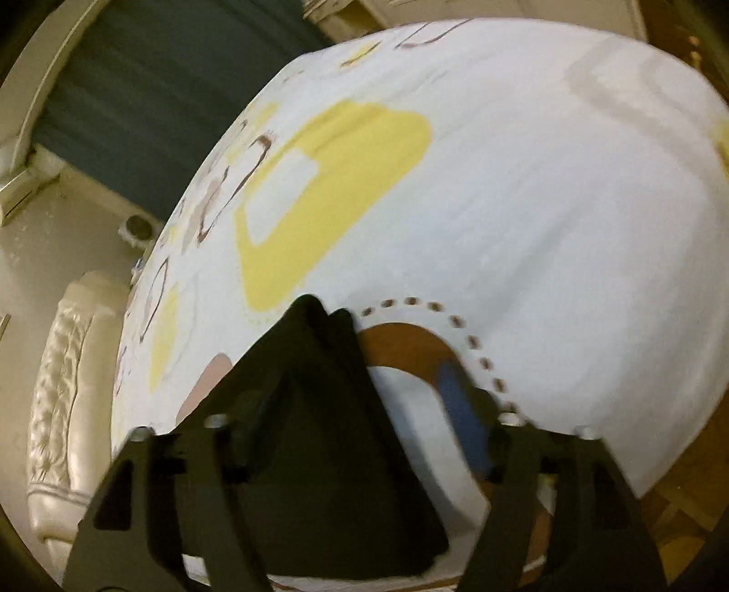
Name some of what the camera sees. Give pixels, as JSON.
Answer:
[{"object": "padded headboard", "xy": [64, 392]}, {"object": "pants", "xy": [319, 401]}]

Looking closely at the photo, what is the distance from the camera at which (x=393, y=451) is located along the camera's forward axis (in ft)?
0.30

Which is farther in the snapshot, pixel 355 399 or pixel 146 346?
pixel 146 346

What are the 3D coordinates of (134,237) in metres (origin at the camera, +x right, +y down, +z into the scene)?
(-2.227, -0.555, 1.995)

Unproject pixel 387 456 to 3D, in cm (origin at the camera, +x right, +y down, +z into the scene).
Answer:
(0.9, 5.9, 8.9)

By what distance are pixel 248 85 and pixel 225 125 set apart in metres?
0.44

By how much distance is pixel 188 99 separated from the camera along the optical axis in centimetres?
168.7

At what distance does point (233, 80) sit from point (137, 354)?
8.130 ft

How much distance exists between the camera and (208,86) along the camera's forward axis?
1.68 m

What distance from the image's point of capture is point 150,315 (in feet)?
1.57

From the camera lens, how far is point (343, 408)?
10.3 cm

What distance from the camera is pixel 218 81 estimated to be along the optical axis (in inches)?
66.44

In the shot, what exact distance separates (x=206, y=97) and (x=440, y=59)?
2.67 metres

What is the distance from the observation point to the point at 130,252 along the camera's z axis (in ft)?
6.58

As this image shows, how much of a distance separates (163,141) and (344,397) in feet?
9.81

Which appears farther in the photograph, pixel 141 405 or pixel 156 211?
pixel 156 211

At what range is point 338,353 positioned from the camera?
0.12 metres
